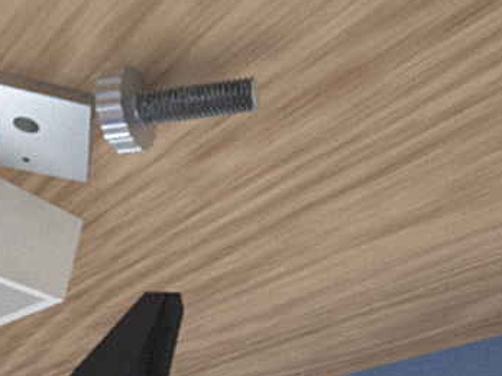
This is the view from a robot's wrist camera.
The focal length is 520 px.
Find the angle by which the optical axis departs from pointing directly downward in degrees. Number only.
54
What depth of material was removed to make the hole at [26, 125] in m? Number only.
0.006
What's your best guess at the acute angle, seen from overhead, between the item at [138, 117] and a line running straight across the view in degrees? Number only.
14
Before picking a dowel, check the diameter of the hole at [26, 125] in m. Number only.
0.012
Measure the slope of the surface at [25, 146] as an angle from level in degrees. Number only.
0
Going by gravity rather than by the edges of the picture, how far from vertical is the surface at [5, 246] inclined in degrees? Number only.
0
